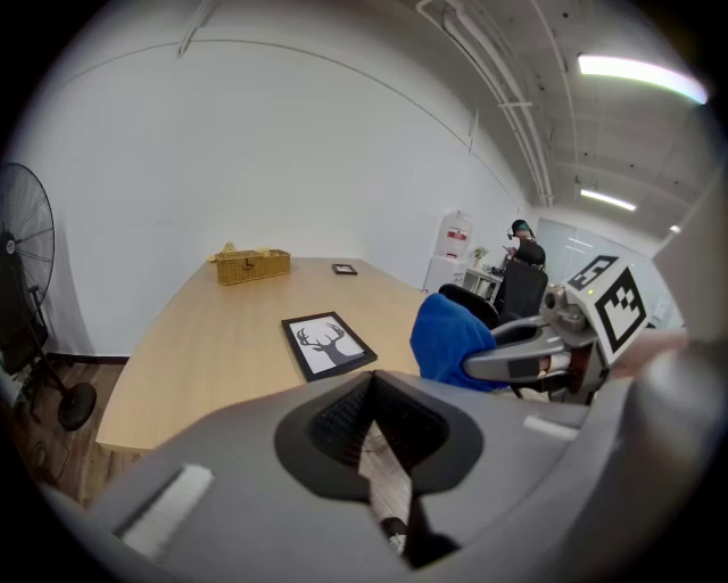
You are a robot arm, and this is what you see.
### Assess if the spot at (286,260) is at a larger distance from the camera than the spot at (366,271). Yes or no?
no

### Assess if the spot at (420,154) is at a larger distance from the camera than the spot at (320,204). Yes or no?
yes

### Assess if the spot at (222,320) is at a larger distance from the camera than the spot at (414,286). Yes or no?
no

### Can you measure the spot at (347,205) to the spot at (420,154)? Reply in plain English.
As the crow flies, the spot at (347,205) to the spot at (420,154) is 809 mm.

